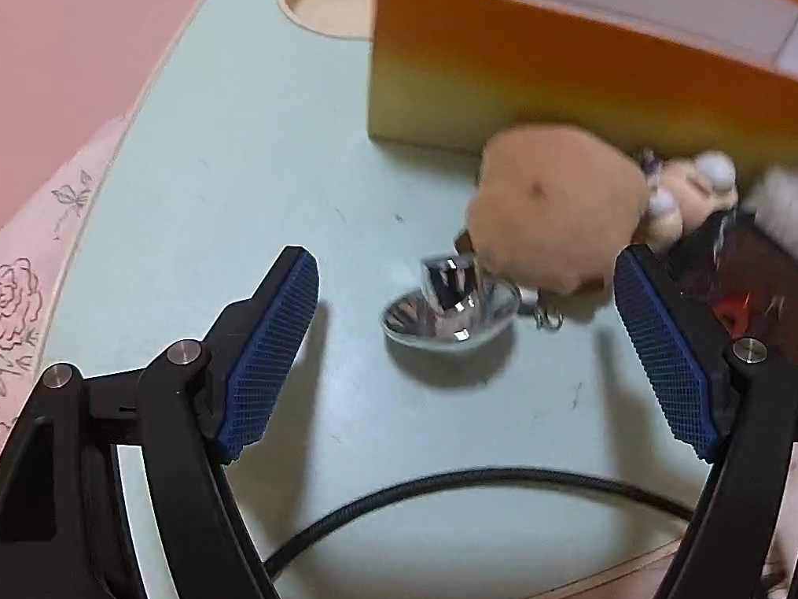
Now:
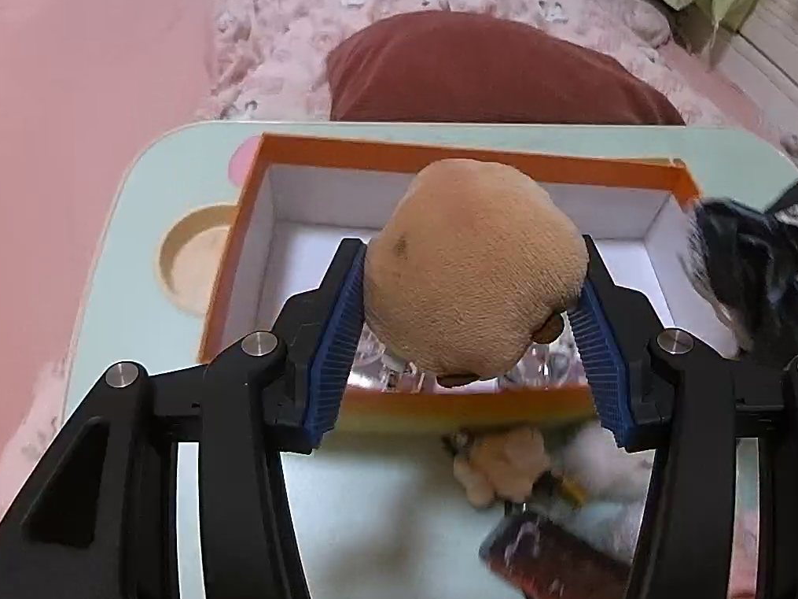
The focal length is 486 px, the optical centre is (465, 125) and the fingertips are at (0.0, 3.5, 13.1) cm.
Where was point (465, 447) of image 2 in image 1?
[652, 164]
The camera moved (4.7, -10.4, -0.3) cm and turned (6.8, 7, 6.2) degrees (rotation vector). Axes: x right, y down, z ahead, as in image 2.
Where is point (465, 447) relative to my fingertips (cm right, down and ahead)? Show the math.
Same point in image 1: (652, 164)
Lens distortion: too large to triangulate
Depth ≈ 16.8 cm
Right of the camera ≈ 0.0 cm
Down from the camera ≈ 13.2 cm
From the fingertips = (right, down, depth) - fingertips = (0.0, 13.2, 16.8) - (0.0, 3.5, 13.1) = (0.0, 9.7, 3.7) cm
Between the fingers? no
